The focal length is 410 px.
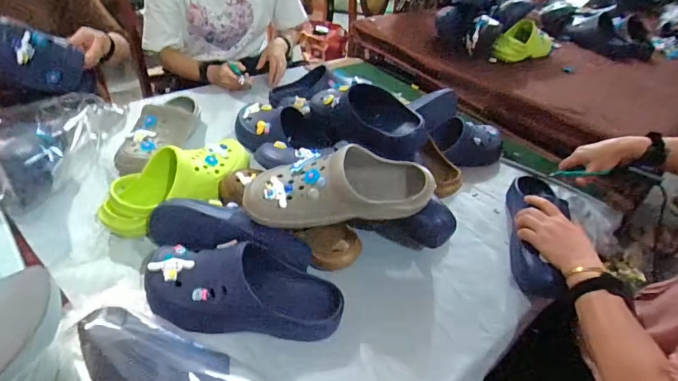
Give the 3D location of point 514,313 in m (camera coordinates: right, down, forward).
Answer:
(0.272, 0.191, 0.630)

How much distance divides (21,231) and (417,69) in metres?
1.009

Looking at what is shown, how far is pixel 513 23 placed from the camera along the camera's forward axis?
46.57 inches

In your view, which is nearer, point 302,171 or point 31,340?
point 31,340

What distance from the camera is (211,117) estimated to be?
3.290 feet

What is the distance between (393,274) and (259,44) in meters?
0.880

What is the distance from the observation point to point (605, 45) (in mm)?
1294

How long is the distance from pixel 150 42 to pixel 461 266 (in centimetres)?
98.4

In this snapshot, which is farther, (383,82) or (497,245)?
(383,82)

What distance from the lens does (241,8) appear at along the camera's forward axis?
3.741 feet

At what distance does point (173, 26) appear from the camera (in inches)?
42.93

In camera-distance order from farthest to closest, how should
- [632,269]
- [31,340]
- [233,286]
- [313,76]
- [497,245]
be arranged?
[632,269], [313,76], [497,245], [233,286], [31,340]

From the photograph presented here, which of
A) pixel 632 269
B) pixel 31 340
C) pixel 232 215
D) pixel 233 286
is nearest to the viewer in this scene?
pixel 31 340

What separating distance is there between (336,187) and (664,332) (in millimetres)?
490

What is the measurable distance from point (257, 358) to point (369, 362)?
153 millimetres

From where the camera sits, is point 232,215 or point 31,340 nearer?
point 31,340

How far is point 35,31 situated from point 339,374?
84.6cm

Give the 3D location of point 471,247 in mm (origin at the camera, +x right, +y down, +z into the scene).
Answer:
(237, 102, 728)

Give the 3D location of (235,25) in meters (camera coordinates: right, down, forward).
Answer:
(-0.296, -0.472, 1.158)

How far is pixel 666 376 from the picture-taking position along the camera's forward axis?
431 mm

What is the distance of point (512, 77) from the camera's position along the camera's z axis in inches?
42.70

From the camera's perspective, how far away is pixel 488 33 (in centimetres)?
109.2

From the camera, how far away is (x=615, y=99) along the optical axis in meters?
1.003
